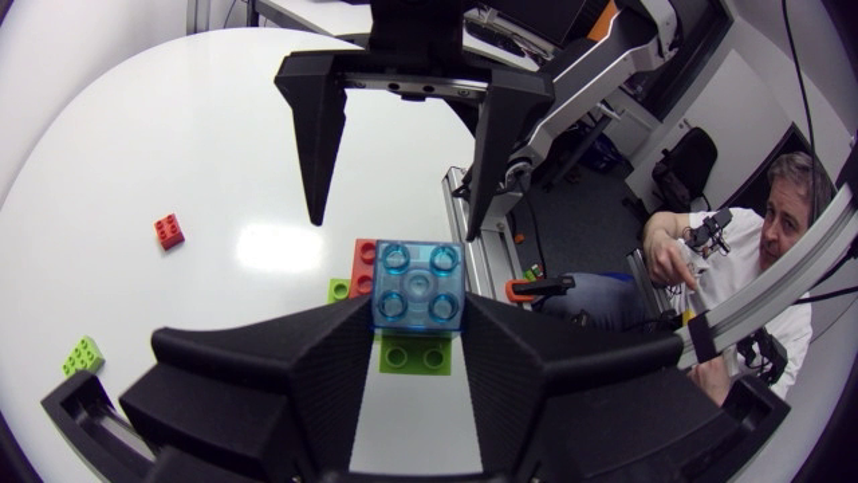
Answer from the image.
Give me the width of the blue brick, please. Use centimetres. approx. 3.0 cm
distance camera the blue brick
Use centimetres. approx. 9.8 cm
